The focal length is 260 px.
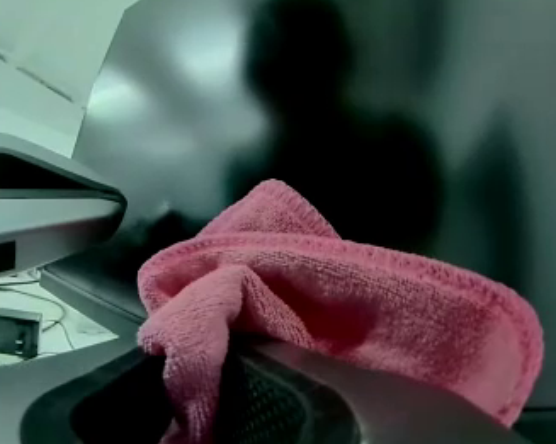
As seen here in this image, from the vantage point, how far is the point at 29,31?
177.6 cm

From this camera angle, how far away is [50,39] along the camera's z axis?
202.4 cm

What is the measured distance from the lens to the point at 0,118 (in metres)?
2.206

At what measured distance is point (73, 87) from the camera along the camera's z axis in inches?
122.89

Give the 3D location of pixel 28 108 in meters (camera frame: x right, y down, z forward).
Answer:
(-3.911, -1.896, 2.624)

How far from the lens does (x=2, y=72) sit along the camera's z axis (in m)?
2.094

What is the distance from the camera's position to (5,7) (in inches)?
51.87

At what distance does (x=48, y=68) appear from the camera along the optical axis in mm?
2536

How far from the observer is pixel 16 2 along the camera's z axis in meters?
1.327

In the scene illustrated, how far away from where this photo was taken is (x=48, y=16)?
5.505 feet
